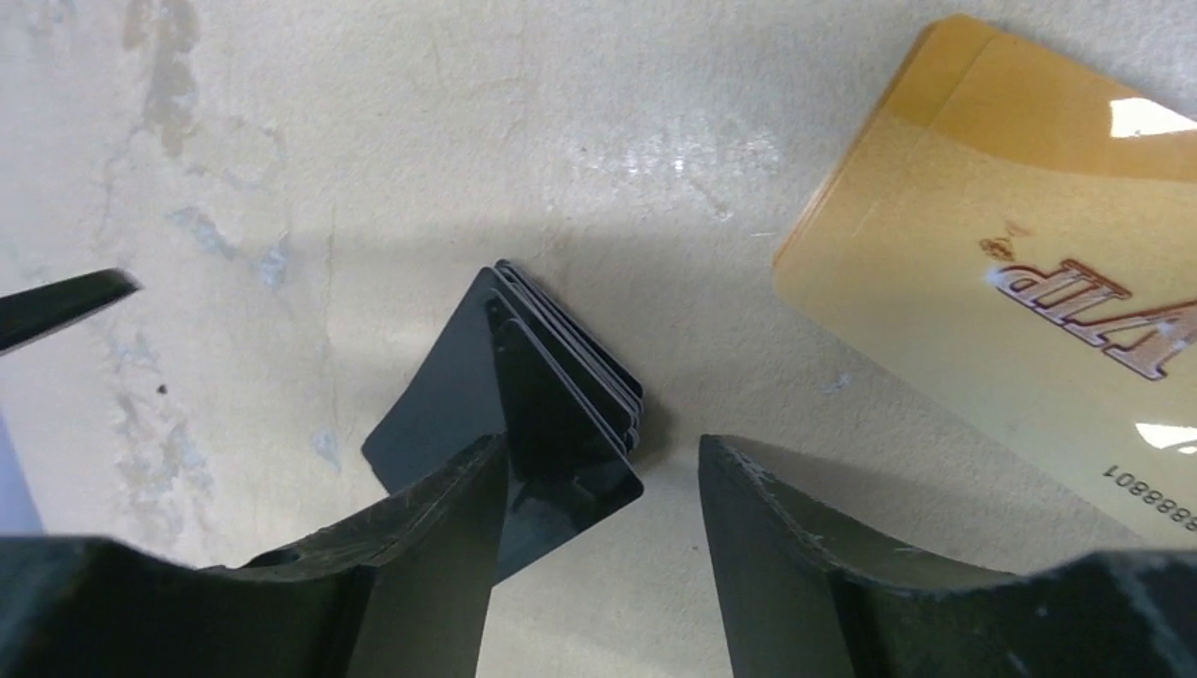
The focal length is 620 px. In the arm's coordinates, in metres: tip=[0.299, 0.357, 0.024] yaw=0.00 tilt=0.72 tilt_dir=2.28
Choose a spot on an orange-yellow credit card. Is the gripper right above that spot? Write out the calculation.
Orange-yellow credit card: pixel (987, 253)
Spot straight below the gripper: (602, 456)
Offset right in the picture: about 0.072 m
Offset up in the picture: about 0.053 m
Picture right, in the arm's axes = (cos(yaw), sin(yaw)) = (cos(0.00), sin(0.00)) = (1.000, 0.000)
Picture up, in the arm's axes = (-sin(yaw), cos(yaw)) = (0.000, 1.000)
Move = offset right * picture right + offset up * picture up = 0.072 * (1.000, 0.000) + 0.053 * (0.000, 1.000) = (0.072, 0.053) m
New position = tip + move = (0.299, 0.357) + (0.072, 0.053) = (0.371, 0.410) m
Distance to move = sqrt(0.072^2 + 0.053^2) = 0.089 m
Lined up (within 0.02 m)? 0.089 >= 0.02, so no
